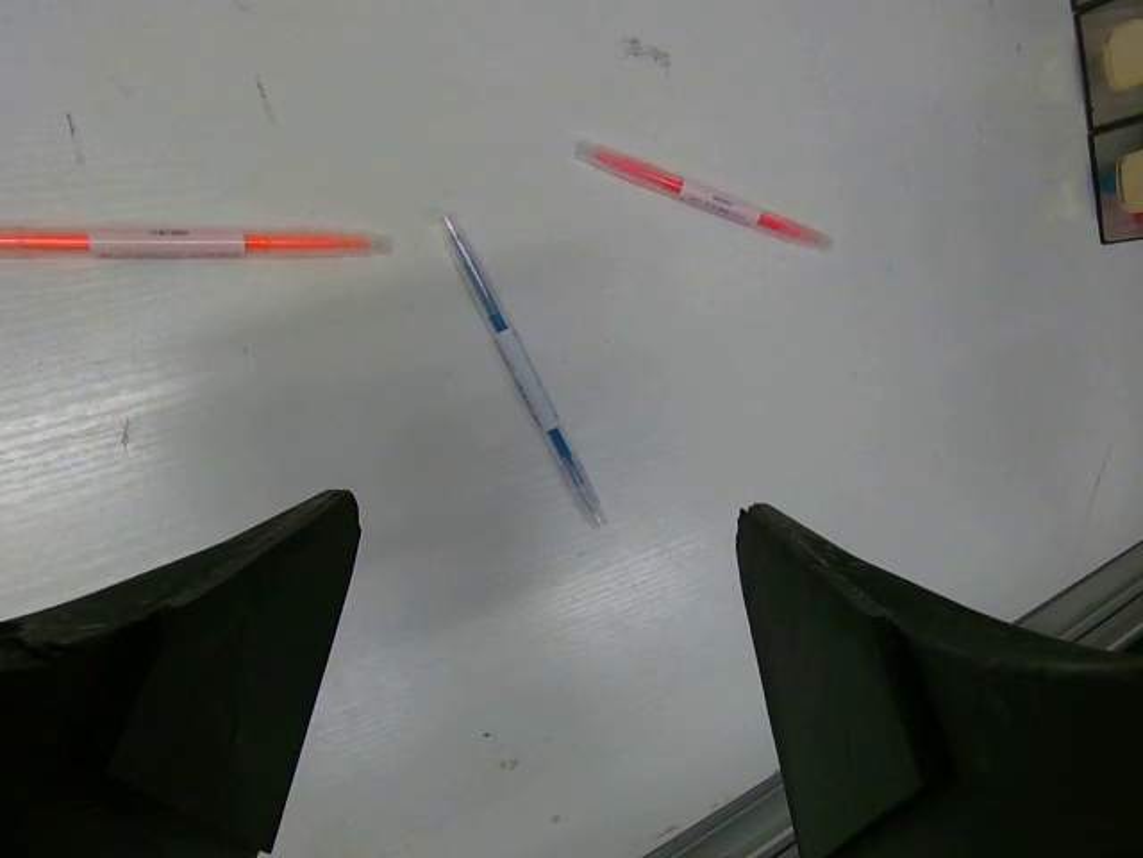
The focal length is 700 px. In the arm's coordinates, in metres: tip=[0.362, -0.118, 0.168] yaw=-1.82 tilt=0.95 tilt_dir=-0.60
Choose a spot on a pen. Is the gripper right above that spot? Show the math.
Pen: at (522, 370)
Where the gripper would land: (394, 471)
Error right in the image ≈ 0.054 m
Error up in the image ≈ 0.044 m
Image right, in the arm's axes = (cos(yaw), sin(yaw)) = (cos(-1.82), sin(-1.82)) = (-0.247, -0.969)
Image up, in the arm's axes = (-sin(yaw), cos(yaw)) = (0.969, -0.247)
Move = error right × image right + error up × image up = 0.054 × (-0.247, -0.969) + 0.044 × (0.969, -0.247) = (0.029, -0.063) m
Goal = tip + move = (0.362, -0.118) + (0.029, -0.063) = (0.391, -0.181) m
Distance to move = √(0.029² + (-0.063)²) = 0.069 m
Lined up (within 0.02 m)? 0.069 ≥ 0.02, so no
